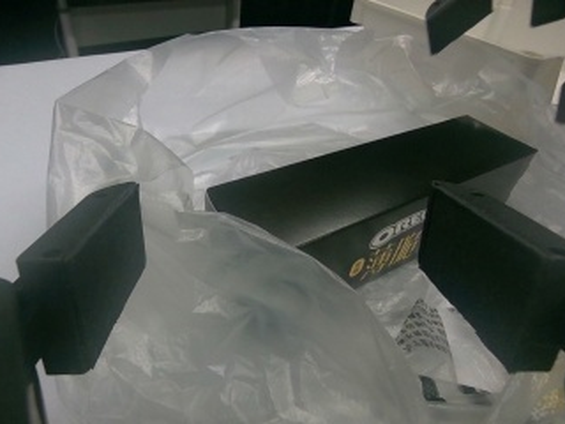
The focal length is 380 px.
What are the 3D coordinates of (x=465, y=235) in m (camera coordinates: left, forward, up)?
(-0.042, 0.092, -0.006)

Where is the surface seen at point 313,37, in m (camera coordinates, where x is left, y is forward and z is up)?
(-0.019, 0.237, 0.107)

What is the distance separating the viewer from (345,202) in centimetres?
17.1

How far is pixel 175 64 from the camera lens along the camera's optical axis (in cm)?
19.4

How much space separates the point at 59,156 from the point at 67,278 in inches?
3.71

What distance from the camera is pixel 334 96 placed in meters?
0.296

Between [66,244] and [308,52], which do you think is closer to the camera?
[66,244]

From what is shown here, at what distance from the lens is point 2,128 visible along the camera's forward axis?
0.926 feet

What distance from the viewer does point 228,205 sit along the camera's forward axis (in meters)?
0.160

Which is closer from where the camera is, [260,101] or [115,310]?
[115,310]

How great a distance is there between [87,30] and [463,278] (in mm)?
1794

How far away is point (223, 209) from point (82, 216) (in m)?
0.079

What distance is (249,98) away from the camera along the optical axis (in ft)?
0.843

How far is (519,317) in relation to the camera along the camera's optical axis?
0.078 m

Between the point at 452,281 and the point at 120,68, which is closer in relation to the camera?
the point at 452,281

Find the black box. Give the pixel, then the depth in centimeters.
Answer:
(376,181), 18.6 centimeters

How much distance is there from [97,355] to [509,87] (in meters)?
0.302

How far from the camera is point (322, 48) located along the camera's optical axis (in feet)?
0.782
